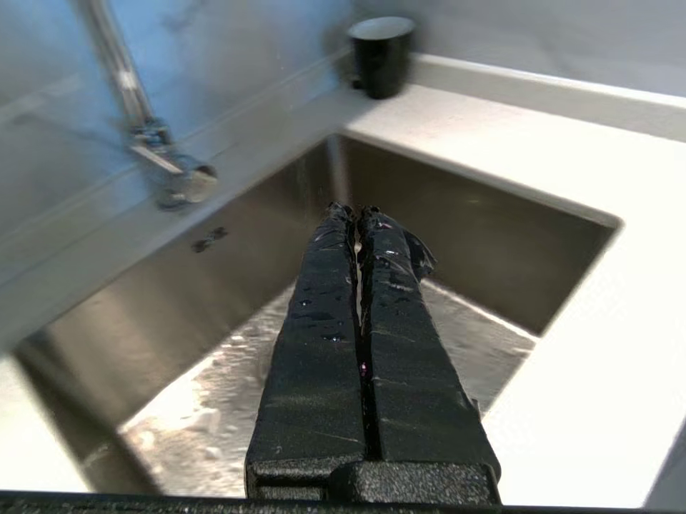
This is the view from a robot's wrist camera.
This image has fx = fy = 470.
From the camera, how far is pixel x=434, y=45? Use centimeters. Roughly 70.4 centimeters
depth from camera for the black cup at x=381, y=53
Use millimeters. Roughly 669 millimeters
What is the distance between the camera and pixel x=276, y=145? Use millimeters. Roughly 664 millimeters
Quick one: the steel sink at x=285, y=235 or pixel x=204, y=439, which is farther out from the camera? The steel sink at x=285, y=235
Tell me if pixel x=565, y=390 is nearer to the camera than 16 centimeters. No
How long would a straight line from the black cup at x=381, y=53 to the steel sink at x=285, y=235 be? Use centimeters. Roughly 29.3 centimeters
